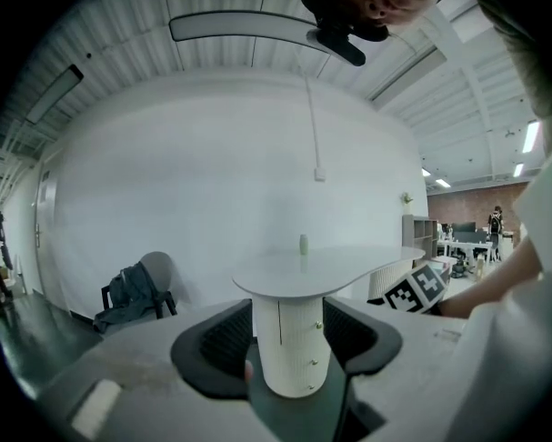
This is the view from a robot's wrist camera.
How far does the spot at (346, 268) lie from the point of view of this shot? around 492mm
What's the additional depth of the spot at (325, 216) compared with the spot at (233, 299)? around 158mm
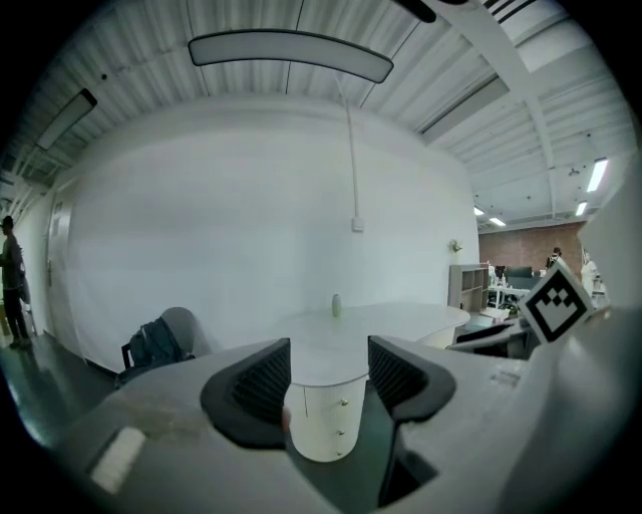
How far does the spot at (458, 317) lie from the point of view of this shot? around 637mm
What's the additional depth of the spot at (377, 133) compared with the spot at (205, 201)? around 347mm
